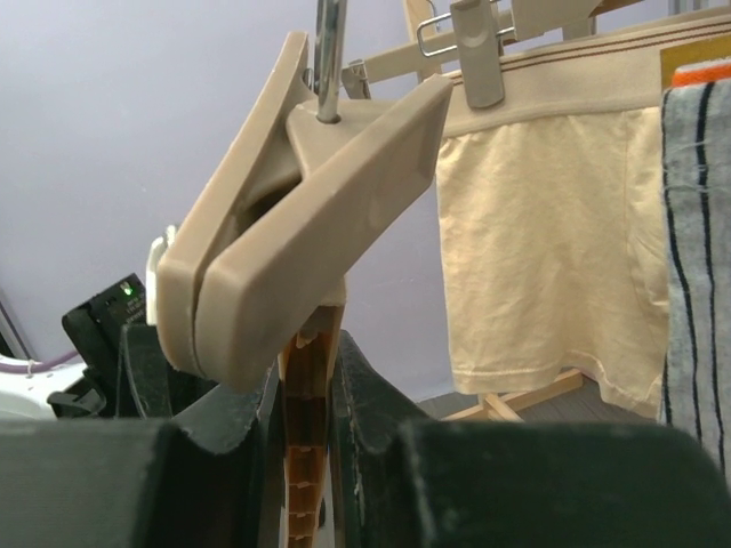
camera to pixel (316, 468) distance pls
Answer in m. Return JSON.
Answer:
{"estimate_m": 0.109}
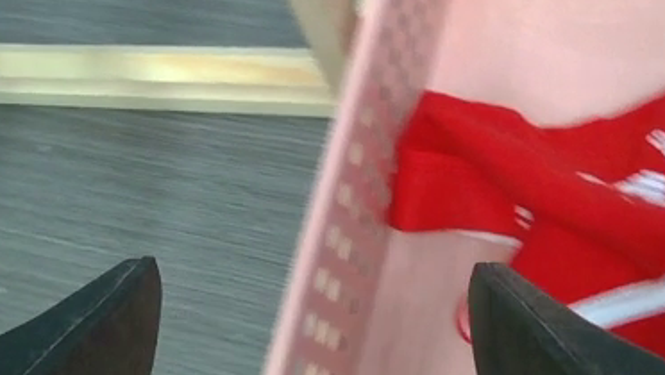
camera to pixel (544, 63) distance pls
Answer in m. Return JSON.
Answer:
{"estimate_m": 0.333}
